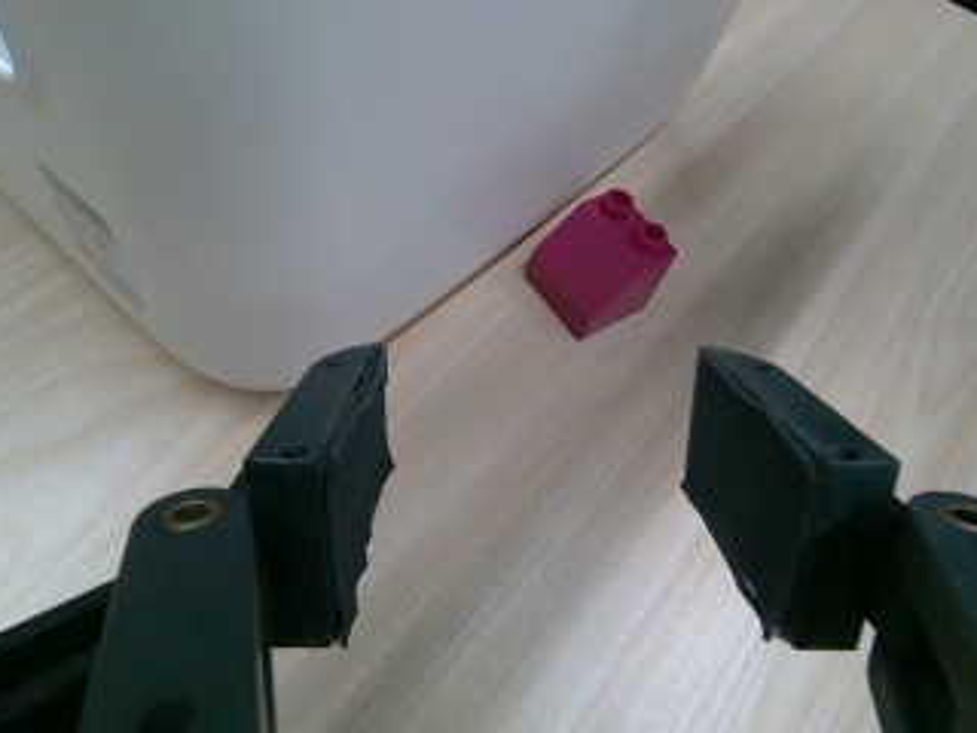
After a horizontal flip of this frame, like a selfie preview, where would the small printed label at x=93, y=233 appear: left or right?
right
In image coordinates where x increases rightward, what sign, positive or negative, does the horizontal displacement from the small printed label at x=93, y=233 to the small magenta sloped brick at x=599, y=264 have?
positive
